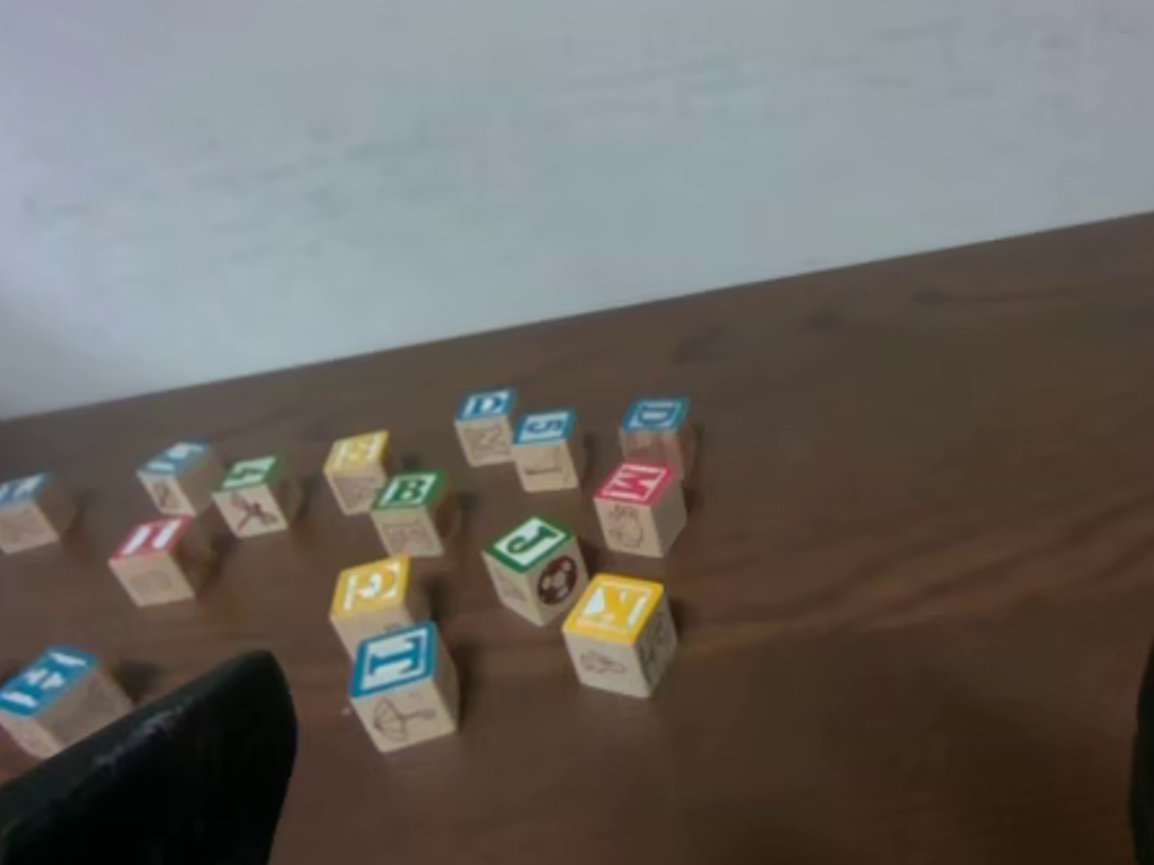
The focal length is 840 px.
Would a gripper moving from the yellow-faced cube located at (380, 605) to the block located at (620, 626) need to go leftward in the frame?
No
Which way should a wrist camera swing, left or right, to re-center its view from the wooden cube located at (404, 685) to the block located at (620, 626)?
Right
